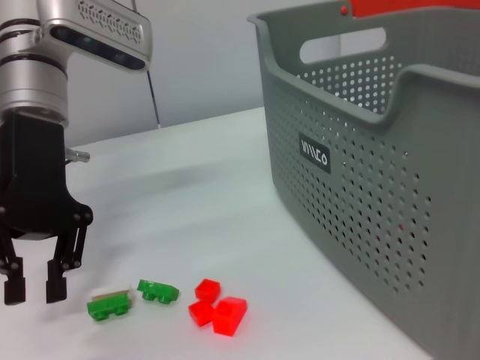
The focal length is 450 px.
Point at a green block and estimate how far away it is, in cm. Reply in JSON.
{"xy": [166, 292], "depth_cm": 37.6}
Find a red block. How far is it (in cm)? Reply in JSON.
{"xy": [229, 313], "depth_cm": 34.2}
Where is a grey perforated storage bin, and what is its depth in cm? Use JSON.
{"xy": [385, 193], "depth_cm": 28.7}
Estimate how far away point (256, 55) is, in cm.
81.0
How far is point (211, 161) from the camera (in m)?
0.62
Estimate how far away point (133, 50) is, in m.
0.39
